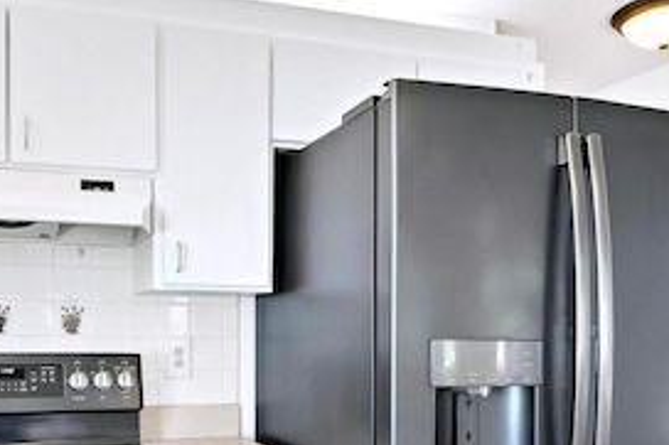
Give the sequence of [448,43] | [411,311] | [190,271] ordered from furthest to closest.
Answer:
1. [448,43]
2. [190,271]
3. [411,311]

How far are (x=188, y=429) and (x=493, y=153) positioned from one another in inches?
50.6

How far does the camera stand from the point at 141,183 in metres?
2.11

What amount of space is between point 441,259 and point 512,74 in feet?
3.86

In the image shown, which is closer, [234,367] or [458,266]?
[458,266]

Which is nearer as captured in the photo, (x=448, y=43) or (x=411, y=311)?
(x=411, y=311)

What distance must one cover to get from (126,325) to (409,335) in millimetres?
1055

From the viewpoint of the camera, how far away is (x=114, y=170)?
6.79ft

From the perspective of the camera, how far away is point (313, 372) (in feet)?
6.71

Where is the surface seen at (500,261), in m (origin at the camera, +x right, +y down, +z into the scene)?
(0.37, 0.10, 1.80)

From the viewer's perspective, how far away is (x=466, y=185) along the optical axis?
1789mm

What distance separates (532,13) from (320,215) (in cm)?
149

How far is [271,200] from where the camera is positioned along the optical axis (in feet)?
7.49

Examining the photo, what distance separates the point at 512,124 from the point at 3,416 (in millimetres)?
1562

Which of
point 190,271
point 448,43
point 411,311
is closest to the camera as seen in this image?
point 411,311

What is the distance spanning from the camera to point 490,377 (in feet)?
5.71

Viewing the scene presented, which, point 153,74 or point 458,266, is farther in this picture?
point 153,74

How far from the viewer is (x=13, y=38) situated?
78.1 inches

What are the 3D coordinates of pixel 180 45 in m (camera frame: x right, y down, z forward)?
(-0.45, -0.50, 2.20)

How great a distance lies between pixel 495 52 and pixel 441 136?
102 cm

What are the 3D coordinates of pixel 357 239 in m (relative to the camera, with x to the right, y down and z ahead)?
(0.05, 0.05, 1.87)

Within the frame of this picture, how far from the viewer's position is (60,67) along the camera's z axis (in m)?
2.03

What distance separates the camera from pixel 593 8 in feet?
10.2
